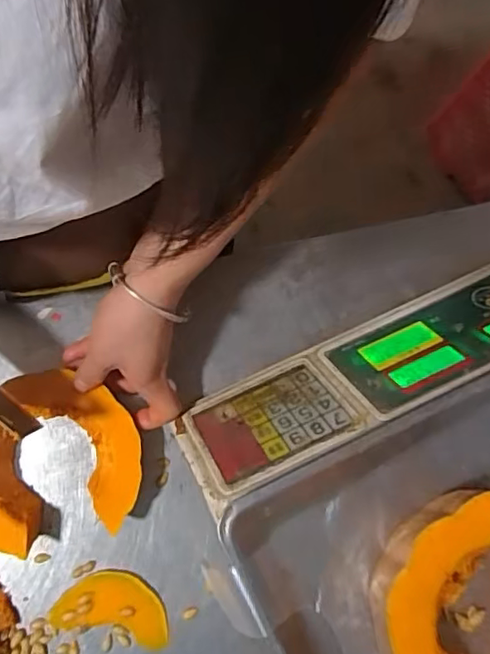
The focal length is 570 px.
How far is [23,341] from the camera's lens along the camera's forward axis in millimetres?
474

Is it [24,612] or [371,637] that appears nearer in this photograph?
[371,637]

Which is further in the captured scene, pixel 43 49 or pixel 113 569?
pixel 113 569

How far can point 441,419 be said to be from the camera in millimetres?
393

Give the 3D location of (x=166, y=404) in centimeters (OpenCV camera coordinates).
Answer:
(-6.2, 5.8, 42.9)

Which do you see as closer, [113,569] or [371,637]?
[371,637]

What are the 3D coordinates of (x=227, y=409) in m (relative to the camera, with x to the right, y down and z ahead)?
(-0.016, 0.064, 0.450)

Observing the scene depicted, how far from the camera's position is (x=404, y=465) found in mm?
392

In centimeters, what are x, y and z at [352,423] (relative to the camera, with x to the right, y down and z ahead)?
(7.3, 6.8, 42.1)

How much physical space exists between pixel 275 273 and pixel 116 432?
197mm

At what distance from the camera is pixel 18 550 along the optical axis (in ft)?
1.322

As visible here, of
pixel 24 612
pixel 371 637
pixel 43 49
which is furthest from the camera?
pixel 24 612

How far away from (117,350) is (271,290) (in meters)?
0.174

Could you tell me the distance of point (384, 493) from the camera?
390 millimetres

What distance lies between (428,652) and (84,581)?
24.9 centimetres

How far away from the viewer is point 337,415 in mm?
428

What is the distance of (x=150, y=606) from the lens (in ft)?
1.467

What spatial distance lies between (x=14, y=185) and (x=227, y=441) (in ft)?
0.838

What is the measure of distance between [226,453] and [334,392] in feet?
0.312

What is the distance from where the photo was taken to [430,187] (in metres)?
1.499

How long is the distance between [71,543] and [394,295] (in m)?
0.347

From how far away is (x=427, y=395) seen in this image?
0.432 m

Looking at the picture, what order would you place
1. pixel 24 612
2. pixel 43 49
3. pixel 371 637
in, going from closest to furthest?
pixel 43 49
pixel 371 637
pixel 24 612
